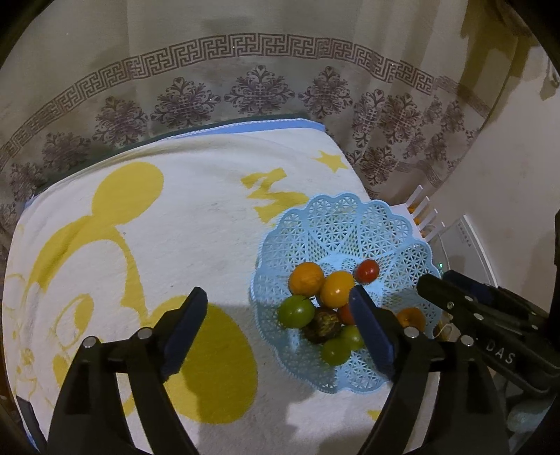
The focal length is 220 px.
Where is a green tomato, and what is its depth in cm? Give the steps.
Position in the image: (296, 311)
Edges: (281, 325), (309, 299)
Size in the image = sqrt((309 - 281)**2 + (325 - 299)**2) = 38 px
Physical size ~ 3.6 cm
Distance from the camera = focal length * physical size / size in the image = 220 * 3.6 / 38 = 20.8 cm
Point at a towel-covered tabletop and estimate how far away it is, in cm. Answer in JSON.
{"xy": [209, 217], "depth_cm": 27.6}
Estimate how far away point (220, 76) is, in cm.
32.6
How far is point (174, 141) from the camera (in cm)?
33.1
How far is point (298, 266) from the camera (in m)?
0.216
